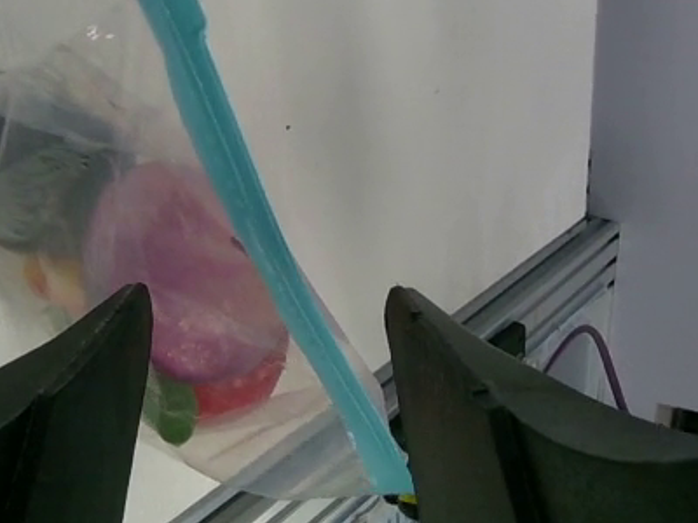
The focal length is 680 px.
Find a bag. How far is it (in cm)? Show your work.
Position in the image: (60, 147)
Edge pixels: (52, 51), (258, 492)
Size in the image = √((258 - 52)² + (492 - 51)²) = 487 px
Actual size ≈ 19.5 cm
Depth = focal length · actual size / size in the image = 680 · 19.5 / 487 = 27.2 cm
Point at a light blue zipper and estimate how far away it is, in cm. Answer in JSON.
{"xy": [171, 7], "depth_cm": 15.6}
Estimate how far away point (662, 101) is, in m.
0.67
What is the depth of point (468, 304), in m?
0.57
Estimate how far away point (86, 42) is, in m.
0.29
